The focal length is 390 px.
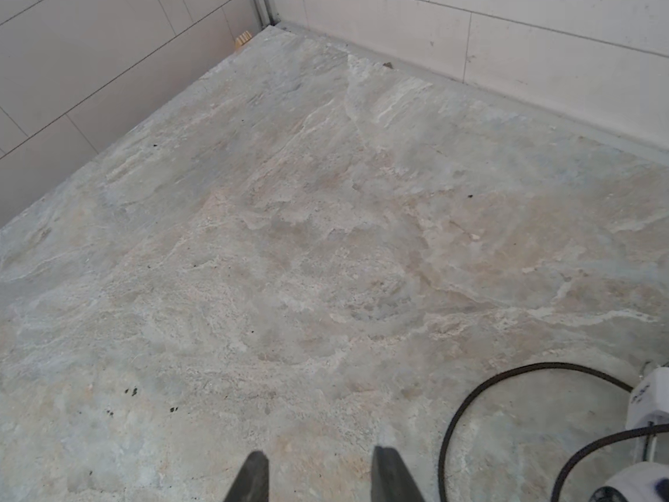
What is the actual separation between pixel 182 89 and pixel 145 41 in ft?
0.305

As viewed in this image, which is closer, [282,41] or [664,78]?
[664,78]

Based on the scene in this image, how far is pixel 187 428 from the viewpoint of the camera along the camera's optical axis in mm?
339

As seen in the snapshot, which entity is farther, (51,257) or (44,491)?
(51,257)

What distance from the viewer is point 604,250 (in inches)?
14.21

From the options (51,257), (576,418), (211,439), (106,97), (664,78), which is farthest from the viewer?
(106,97)

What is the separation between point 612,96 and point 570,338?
26.5 centimetres

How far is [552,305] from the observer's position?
1.123 ft

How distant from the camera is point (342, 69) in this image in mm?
581

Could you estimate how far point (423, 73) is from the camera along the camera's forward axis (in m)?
0.548

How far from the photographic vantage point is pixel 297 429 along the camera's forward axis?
12.72 inches

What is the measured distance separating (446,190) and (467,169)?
0.035 meters

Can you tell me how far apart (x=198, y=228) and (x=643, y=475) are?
1.415 ft

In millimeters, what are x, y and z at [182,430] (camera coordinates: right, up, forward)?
(-133, -146, 339)

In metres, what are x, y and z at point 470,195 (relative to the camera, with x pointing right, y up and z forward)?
(0.141, 0.053, 0.418)

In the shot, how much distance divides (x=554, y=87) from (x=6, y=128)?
720 millimetres

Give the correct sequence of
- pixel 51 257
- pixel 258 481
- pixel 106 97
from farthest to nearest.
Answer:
pixel 106 97 → pixel 51 257 → pixel 258 481

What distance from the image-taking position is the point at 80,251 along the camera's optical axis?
476 millimetres

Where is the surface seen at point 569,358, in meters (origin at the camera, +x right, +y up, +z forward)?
(0.184, -0.079, 0.318)

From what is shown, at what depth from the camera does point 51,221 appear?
0.515 meters

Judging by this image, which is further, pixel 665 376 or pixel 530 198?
pixel 530 198

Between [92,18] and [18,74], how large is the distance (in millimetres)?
124

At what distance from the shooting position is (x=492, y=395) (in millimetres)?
312
